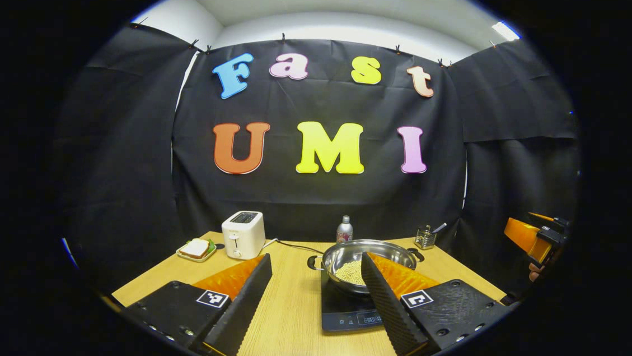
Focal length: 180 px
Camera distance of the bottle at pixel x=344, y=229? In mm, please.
Approx. 630 millimetres
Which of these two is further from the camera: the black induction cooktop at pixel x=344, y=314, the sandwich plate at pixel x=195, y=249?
The sandwich plate
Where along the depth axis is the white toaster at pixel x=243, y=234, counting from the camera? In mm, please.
Approx. 559 millimetres
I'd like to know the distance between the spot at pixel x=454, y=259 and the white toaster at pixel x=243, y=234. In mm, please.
Approx. 806 millimetres
